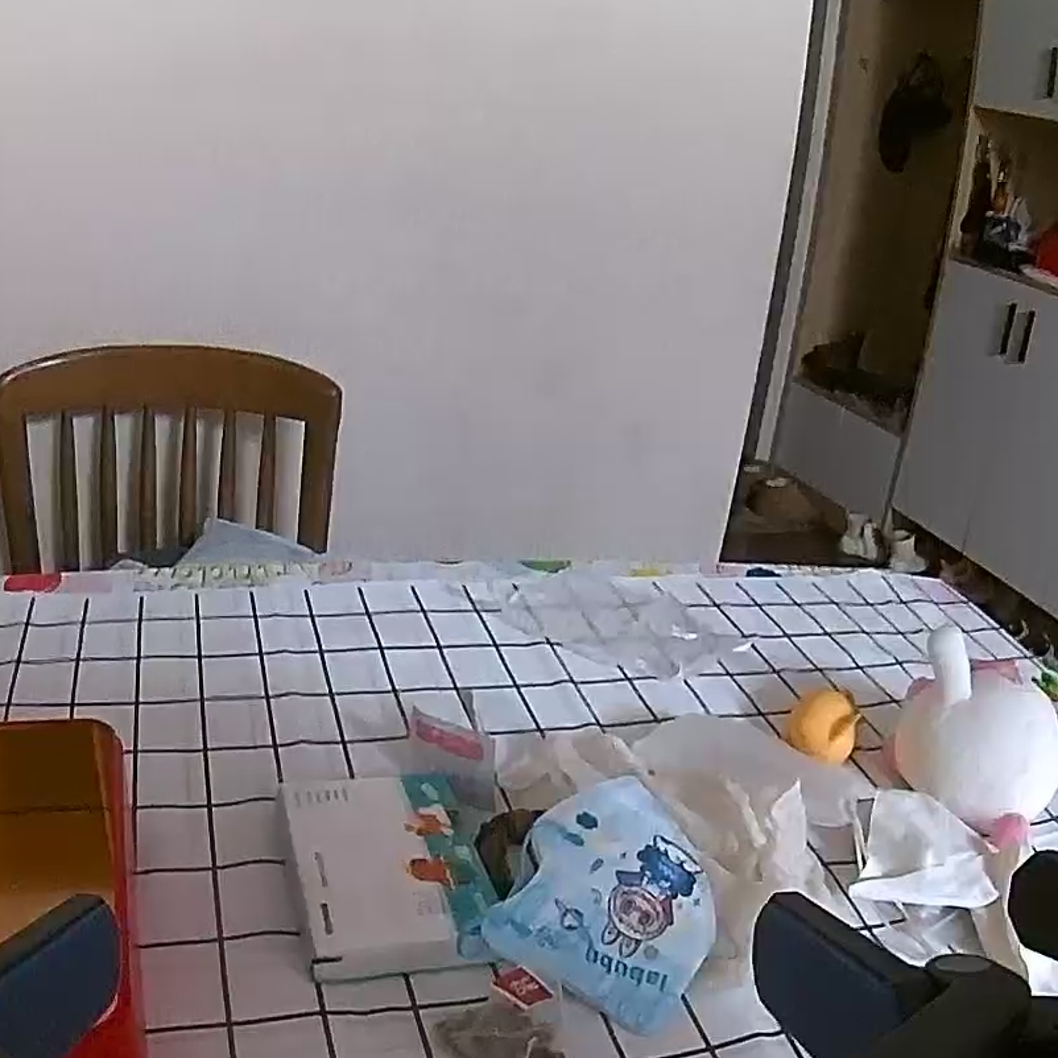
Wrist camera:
the blue cartoon-printed tissue pack at (614, 909) physical width (meters) = 0.094
